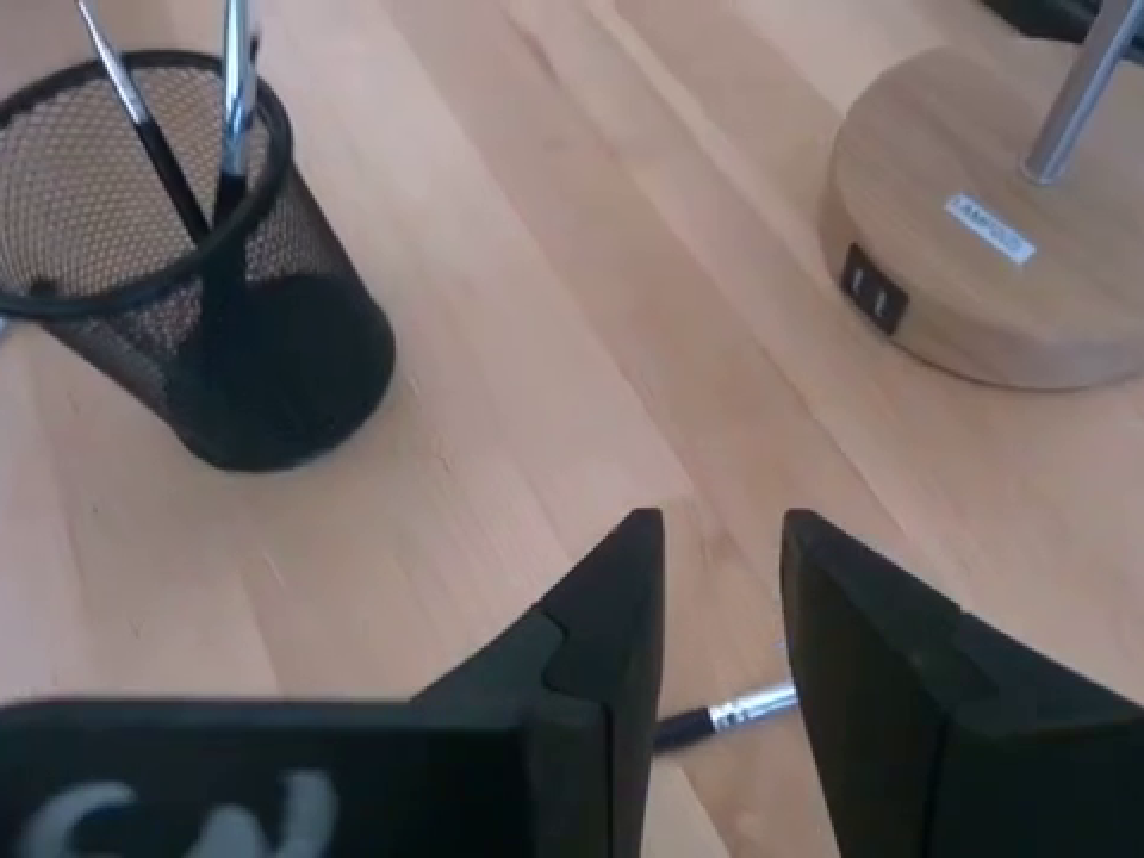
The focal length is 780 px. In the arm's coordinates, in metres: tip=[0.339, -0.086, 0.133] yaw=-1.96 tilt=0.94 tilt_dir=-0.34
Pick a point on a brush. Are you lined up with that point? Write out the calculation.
Brush: pixel (713, 713)
Going straight down, the gripper lands at: (725, 750)
Gap right in the picture ≈ -0.003 m
Gap up in the picture ≈ 0.008 m
Picture right, in the arm's axes = (cos(yaw), sin(yaw)) = (cos(-1.96), sin(-1.96)) = (-0.379, -0.925)
Picture up, in the arm's axes = (-sin(yaw), cos(yaw)) = (0.925, -0.379)
Move = gap right * picture right + gap up * picture up = -0.003 * (-0.379, -0.925) + 0.008 * (0.925, -0.379) = (0.009, 0.000) m
New position = tip + move = (0.339, -0.086) + (0.009, 0.000) = (0.348, -0.086) m
Length of the move = sqrt(0.009^2 + 0.000^2) = 0.009 m
Lined up (within 0.02 m)? 0.009 < 0.02, so yes
